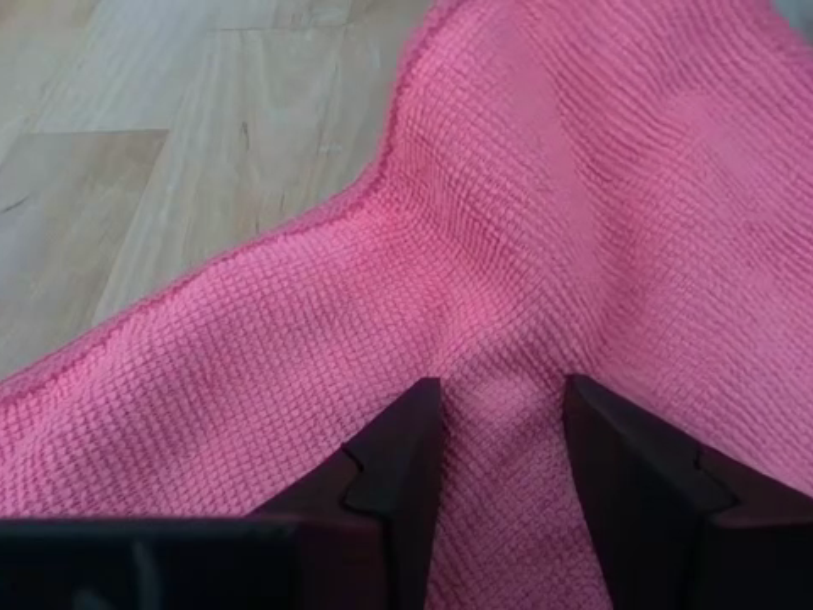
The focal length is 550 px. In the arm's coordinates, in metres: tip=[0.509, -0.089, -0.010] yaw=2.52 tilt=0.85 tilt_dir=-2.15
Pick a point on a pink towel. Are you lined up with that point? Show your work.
Pink towel: pixel (500, 393)
Where the gripper would land, going straight down: (505, 404)
Offset right in the image ~ -0.001 m
Offset up in the image ~ 0.000 m
Image right, in the arm's axes = (cos(yaw), sin(yaw)) = (cos(2.52), sin(2.52)) = (-0.813, 0.582)
Image up, in the arm's axes = (-sin(yaw), cos(yaw)) = (-0.582, -0.813)
Move = offset right * image right + offset up * image up = -0.001 * (-0.813, 0.582) + 0.000 * (-0.582, -0.813) = (0.001, -0.001) m
Goal = tip + move = (0.509, -0.089) + (0.001, -0.001) = (0.510, -0.090) m
Distance to move = sqrt(0.001**2 + (-0.001)**2) = 0.001 m
Lined up (within 0.02 m)? 0.001 < 0.02, so yes
